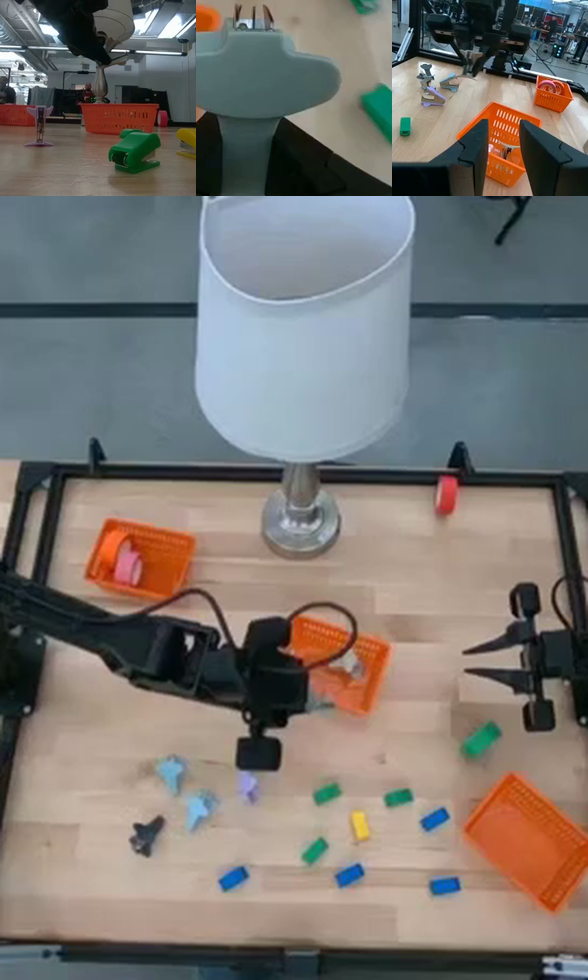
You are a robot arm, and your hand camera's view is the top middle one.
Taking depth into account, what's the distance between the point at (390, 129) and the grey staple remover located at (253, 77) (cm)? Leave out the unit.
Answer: 17.6
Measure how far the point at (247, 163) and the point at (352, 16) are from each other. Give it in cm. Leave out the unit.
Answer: 21.2
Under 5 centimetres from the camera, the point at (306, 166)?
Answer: No.
